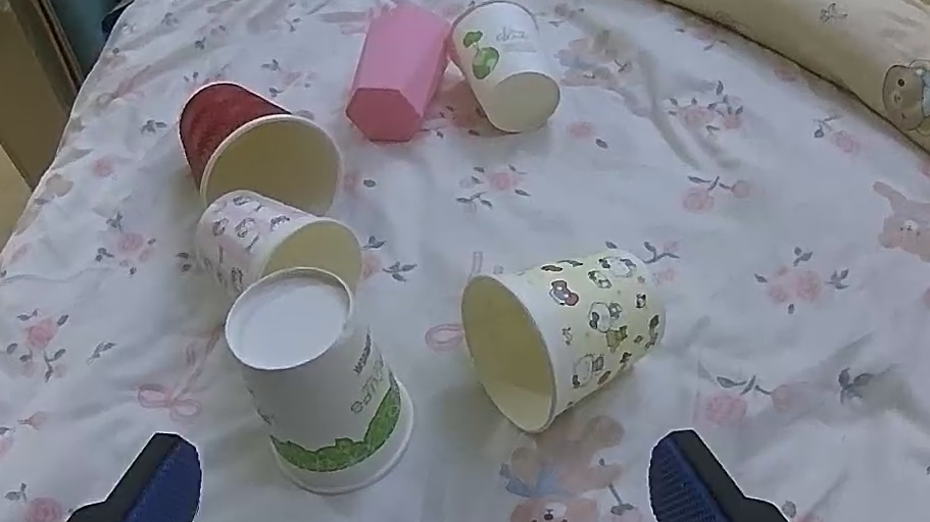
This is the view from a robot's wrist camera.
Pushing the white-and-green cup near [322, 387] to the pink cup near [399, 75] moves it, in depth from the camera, farther
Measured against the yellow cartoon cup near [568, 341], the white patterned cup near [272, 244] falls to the left in the image.
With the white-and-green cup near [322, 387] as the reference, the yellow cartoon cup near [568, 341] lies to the right in the picture.
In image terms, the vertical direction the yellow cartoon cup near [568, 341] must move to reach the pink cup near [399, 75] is up.
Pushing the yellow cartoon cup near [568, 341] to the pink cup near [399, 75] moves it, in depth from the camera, farther
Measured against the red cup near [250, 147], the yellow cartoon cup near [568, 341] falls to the right in the image.
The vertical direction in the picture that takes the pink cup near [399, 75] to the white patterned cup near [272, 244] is down.
